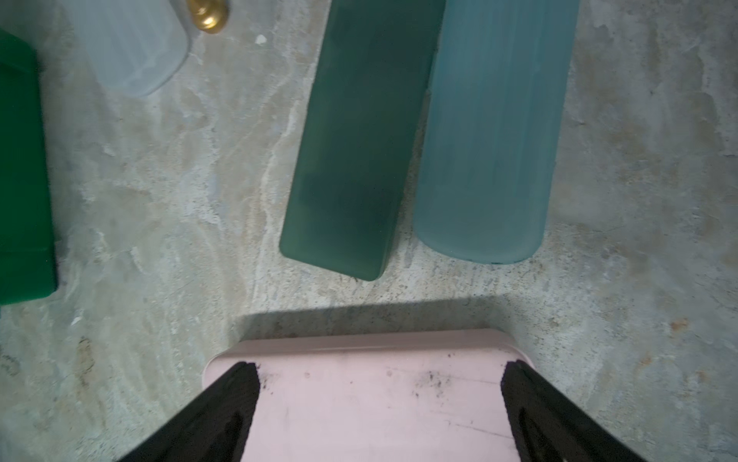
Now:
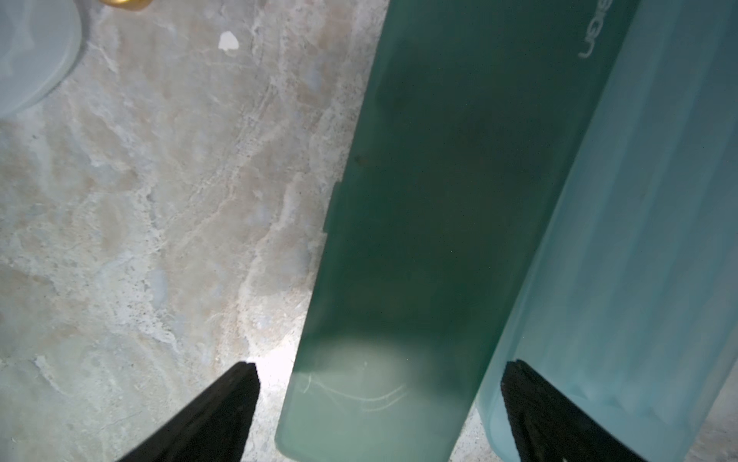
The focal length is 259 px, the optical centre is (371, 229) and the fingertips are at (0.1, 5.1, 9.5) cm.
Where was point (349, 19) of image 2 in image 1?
[322, 17]
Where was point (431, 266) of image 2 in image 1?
[367, 121]
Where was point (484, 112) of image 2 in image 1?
[386, 35]
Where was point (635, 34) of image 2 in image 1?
out of view
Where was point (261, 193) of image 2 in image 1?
[276, 116]
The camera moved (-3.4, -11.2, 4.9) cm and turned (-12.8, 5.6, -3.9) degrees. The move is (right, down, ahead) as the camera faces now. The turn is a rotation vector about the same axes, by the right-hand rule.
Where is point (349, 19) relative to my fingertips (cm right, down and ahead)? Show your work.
In image 1: (322, 17)
Lens distortion: small, but non-square pixels can throw off triangulation
Depth by eye: about 10.4 cm
Right of the camera: about -0.9 cm
Down from the camera: about -7.8 cm
From the fingertips = (right, down, depth) - fingertips = (-0.9, -7.8, 10.4) - (0.1, 5.1, 9.5) = (-1.0, -12.9, 0.9) cm
Would the fingertips close on that exact spot? no
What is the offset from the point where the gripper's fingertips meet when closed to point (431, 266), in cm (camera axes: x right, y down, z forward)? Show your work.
In image 1: (367, 121)
Lens distortion: small
With the camera's turn undone = (367, 121) rotated by (12.8, -5.6, 3.9) degrees = (350, 43)
Parallax in y = 43 - 266 = -223 px
Pixels from centre = 43 - 229 = -186 px
Depth = (focal length * move down - pixels from centre * move ahead) / parallax = (259 * (-11.2) - (-186) * 4.9) / (-223) = (-2900.8 - (-911.4)) / (-223) = -1989.4 / (-223) = 8.9 cm
Right of the camera = (x - centre x) * depth / focal length = (431 - 371) * 8.9 / 259 = 2.1 cm
Down from the camera = (y - centre y) * depth / focal length = (266 - 229) * 8.9 / 259 = 1.3 cm
From the fingertips = (right, down, depth) - fingertips = (2.1, 1.3, 8.9) - (0.1, 5.1, 9.5) = (2.0, -3.8, -0.6) cm
Would the fingertips close on that exact spot? no
